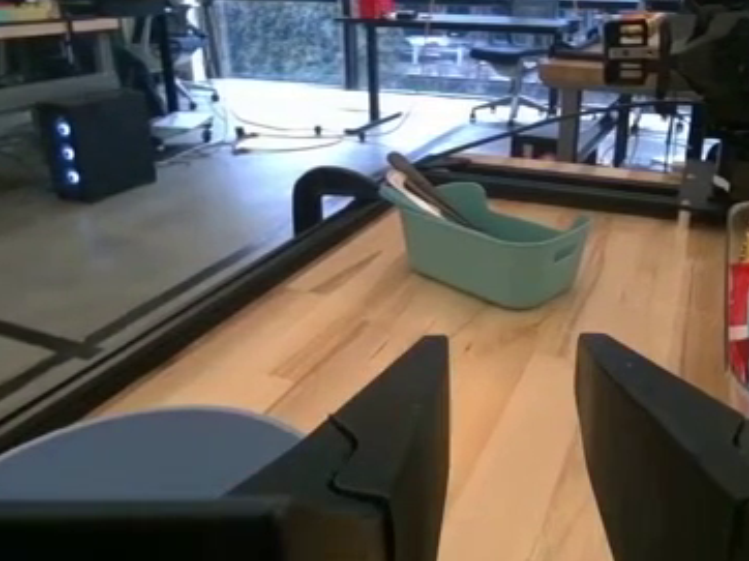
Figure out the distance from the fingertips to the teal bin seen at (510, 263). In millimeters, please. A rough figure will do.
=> 390
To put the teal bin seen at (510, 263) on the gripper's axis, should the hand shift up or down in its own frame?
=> down
